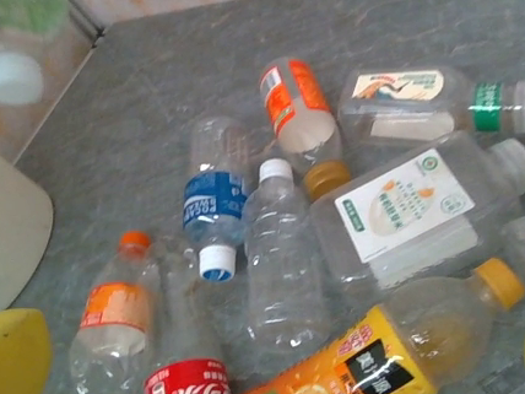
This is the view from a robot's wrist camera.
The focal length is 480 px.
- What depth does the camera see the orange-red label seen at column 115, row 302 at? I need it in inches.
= 16.3
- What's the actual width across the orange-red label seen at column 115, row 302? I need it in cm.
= 3.7
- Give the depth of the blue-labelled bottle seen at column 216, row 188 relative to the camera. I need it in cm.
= 42.7
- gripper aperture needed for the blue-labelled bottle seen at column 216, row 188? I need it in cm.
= 5.5
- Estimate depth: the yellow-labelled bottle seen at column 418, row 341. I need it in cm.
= 28.3
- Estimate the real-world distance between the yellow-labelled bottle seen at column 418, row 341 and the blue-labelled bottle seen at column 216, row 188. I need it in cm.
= 21.6
